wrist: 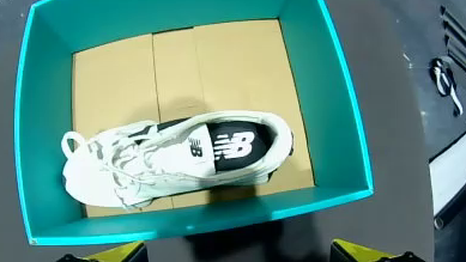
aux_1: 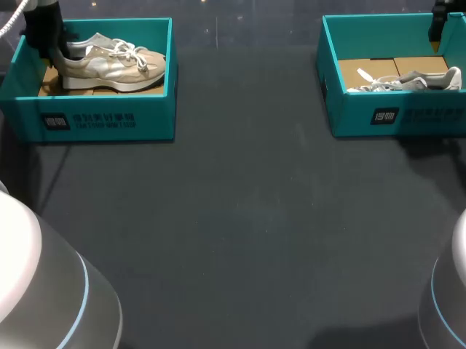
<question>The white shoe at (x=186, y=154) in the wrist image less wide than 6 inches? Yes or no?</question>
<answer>yes</answer>
